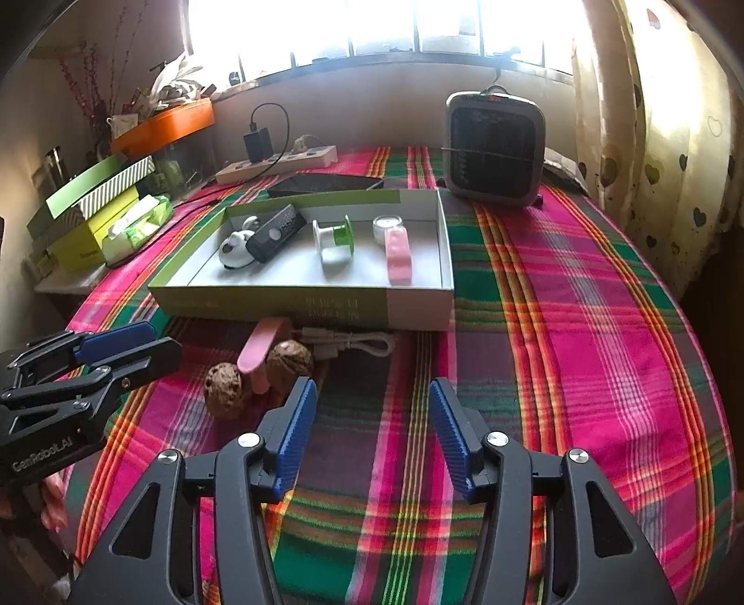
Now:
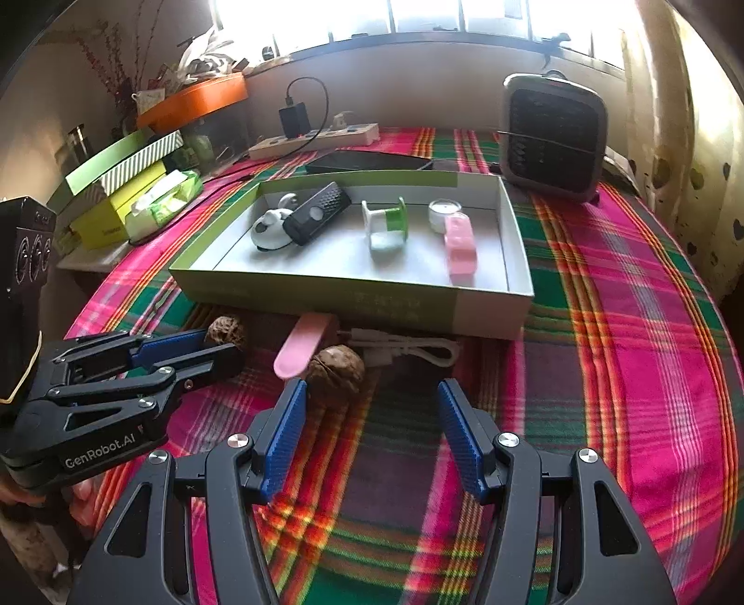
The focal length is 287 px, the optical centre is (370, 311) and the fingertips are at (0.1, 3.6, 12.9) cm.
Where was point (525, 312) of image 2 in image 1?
[453, 305]
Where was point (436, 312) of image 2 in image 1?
[373, 310]
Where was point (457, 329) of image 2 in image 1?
[392, 324]
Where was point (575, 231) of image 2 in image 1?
[514, 233]
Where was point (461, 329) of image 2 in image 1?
[395, 323]
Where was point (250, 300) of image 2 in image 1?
[220, 310]
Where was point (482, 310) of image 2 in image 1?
[412, 305]
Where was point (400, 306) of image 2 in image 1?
[342, 307]
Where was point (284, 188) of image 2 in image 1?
[247, 211]
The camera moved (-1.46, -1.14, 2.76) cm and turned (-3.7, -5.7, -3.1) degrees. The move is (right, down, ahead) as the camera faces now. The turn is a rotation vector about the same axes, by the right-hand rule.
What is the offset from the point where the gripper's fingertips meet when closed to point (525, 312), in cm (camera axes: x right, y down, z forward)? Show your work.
In image 1: (453, 305)
Lens distortion: too large to triangulate
Depth by eye ≈ 12.5 cm
Right of the camera ≈ 7.6 cm
Down from the camera ≈ 0.0 cm
From the fingertips = (right, down, depth) − fingertips = (7.6, 0.0, 12.5) − (0.1, 3.6, 12.9) = (7.5, -3.6, -0.4) cm
Would the fingertips close on that exact spot? no
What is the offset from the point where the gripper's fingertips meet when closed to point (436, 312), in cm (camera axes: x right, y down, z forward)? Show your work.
In image 1: (373, 310)
Lens distortion: small
With the camera's turn undone = (373, 310) rotated by (3.7, 5.7, 3.1) degrees = (402, 292)
Shift in x = 402 − 436 = -34 px
Pixels from centre = 402 − 370 = 32 px
Depth = (focal length × move right − pixels from centre × move ahead) / shift = (287 × (-1.46) − 32 × 2.76) / (-34) = (-419.02 − 88.32) / (-34) = -507.34 / (-34) = 14.9 cm
Right of the camera = (x − centre x) × depth / focal length = (436 − 370) × 14.9 / 287 = 3.4 cm
Down from the camera = (y − centre y) × depth / focal length = (312 − 311) × 14.9 / 287 = 0.1 cm
From the fingertips = (right, down, depth) − fingertips = (3.4, 0.1, 14.9) − (0.1, 3.6, 12.9) = (3.3, -3.5, 2.0) cm
Would the fingertips close on that exact spot? no
